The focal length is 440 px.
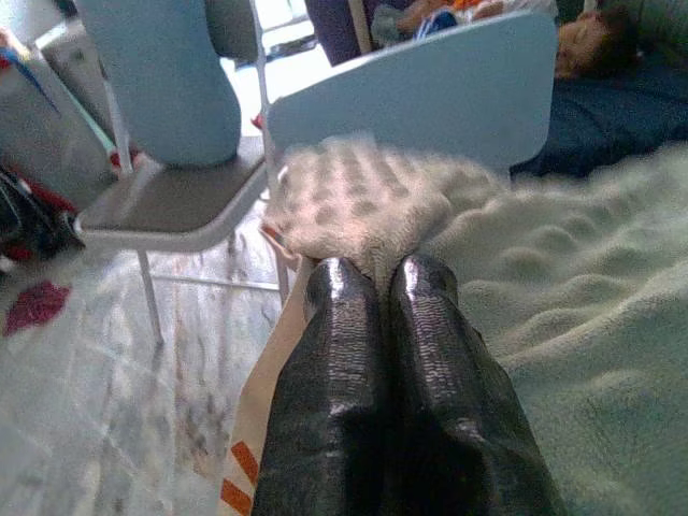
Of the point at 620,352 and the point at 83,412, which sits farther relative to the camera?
the point at 83,412

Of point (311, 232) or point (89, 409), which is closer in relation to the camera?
point (311, 232)

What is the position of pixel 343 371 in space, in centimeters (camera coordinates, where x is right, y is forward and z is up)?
(-0.1, 6.0, -1.5)

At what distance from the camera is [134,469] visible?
960 millimetres

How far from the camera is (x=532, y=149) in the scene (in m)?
0.552

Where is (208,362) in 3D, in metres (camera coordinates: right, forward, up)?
(-0.350, 1.100, -0.259)

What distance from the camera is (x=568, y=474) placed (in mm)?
73

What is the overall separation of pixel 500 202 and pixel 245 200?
0.769 meters

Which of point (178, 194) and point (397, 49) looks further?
point (178, 194)

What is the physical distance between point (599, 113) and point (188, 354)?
1.154 m

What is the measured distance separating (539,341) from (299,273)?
5.8 cm

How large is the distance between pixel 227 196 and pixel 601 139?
79.4 centimetres

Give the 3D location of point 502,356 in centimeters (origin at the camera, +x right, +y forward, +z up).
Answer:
(3.3, 9.3, -2.1)

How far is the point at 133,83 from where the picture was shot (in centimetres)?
88.7

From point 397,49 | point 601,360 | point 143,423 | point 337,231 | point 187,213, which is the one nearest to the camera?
point 601,360

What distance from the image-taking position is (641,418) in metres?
0.078

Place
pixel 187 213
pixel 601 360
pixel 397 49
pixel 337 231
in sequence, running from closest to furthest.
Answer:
pixel 601 360 < pixel 337 231 < pixel 397 49 < pixel 187 213

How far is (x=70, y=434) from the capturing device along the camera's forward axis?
106.8 cm

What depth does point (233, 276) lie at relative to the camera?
4.221ft

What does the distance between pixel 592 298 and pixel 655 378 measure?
29 millimetres

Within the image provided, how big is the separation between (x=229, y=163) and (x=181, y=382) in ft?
1.814

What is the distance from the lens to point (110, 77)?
90.1 cm

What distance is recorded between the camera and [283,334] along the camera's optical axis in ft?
0.363
